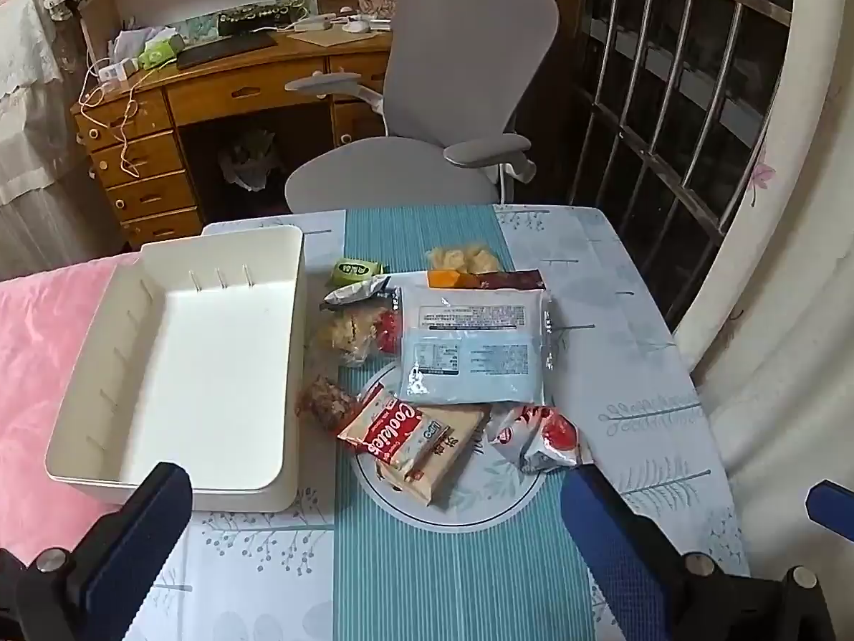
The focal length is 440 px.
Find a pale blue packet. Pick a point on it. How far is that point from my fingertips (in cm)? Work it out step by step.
Where the fingertips would meet: at (371, 458), depth: about 13.1 cm
Pale blue packet: at (471, 346), depth: about 42.3 cm
Ahead = object depth - fingertip depth = 42.3 - 13.1 = 29.2 cm
Right of the fingertips: about 9.7 cm
Down from the fingertips: about -3.1 cm
Straight-line distance = sqrt(ahead^2 + right^2 + down^2) = sqrt(29.2^2 + 9.7^2 + (-3.1)^2) = 30.9 cm
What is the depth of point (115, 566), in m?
0.07
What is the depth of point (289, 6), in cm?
125.7
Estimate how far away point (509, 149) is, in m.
0.75
